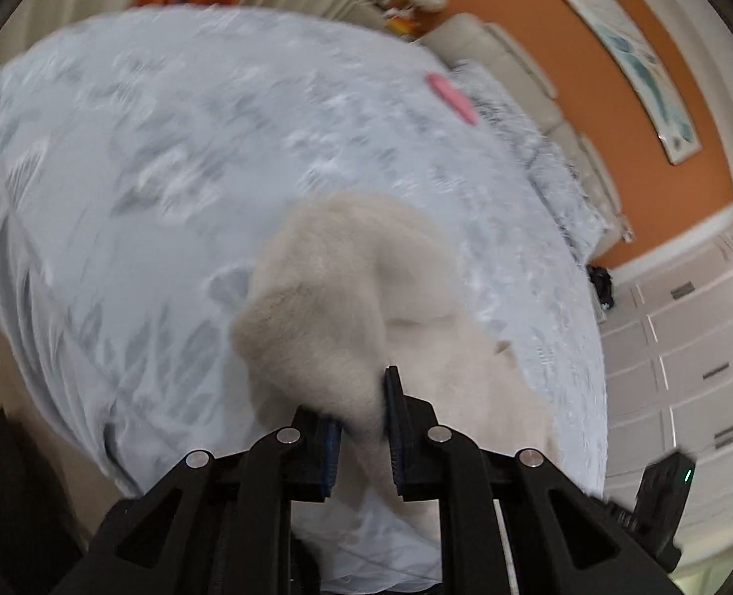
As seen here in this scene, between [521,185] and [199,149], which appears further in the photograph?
[521,185]

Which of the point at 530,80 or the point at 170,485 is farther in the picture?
the point at 530,80

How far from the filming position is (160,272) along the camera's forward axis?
6.32 inches

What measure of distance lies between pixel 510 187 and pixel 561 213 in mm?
674

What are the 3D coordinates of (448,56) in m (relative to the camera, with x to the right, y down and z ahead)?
(0.473, -1.385, 1.288)

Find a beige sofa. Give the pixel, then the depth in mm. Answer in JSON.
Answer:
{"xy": [536, 78], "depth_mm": 1240}

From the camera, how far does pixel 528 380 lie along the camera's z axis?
42.0 cm

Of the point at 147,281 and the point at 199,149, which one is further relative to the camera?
the point at 199,149

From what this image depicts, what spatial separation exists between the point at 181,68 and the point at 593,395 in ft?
3.98

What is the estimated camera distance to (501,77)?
4.144 feet

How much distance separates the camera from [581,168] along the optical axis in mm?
1403

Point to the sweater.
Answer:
(335, 294)

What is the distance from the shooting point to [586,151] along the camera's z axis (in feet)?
4.49

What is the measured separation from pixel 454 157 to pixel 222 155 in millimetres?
523

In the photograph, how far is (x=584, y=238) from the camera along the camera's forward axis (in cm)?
131.3

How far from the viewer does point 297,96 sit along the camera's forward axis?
32.0 cm

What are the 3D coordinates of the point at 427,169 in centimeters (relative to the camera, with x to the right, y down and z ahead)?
(10.1, -21.2, 46.4)

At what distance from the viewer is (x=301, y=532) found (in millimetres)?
156

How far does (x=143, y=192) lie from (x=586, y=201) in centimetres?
189.7
